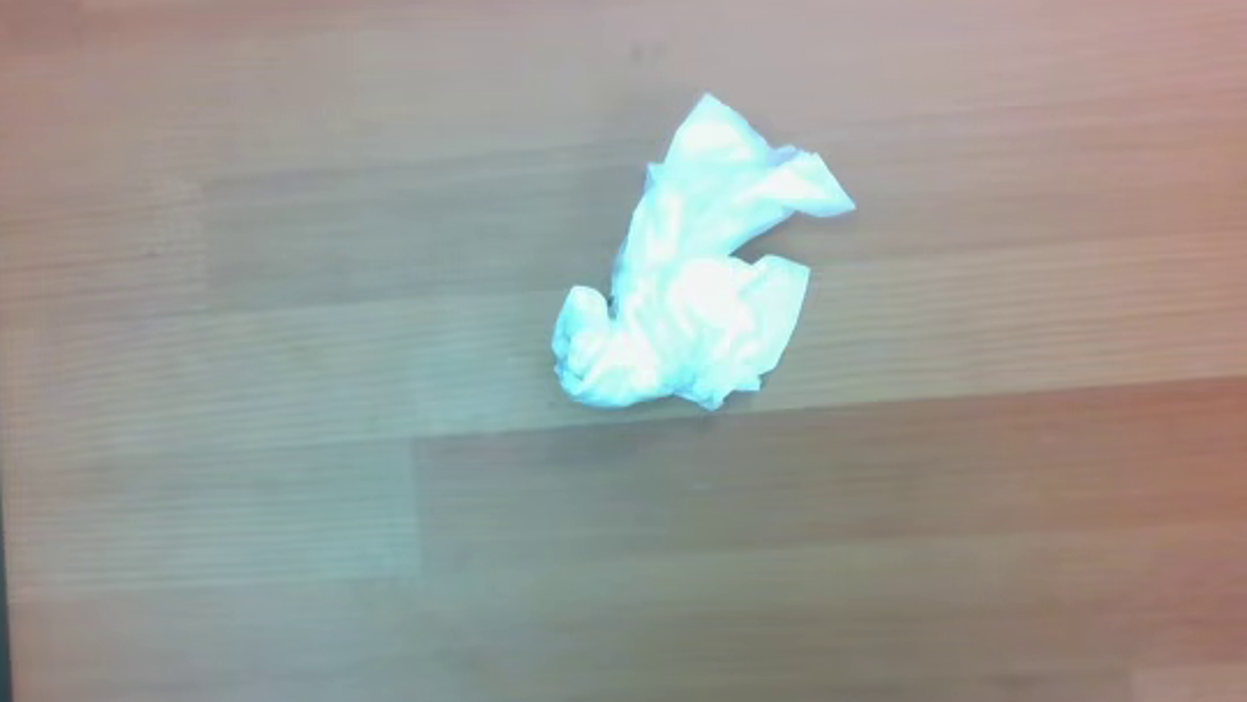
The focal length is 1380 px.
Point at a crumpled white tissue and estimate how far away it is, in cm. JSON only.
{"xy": [693, 285], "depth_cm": 40.4}
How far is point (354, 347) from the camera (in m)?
0.438
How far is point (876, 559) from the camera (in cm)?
43.1
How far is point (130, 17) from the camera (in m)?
0.444
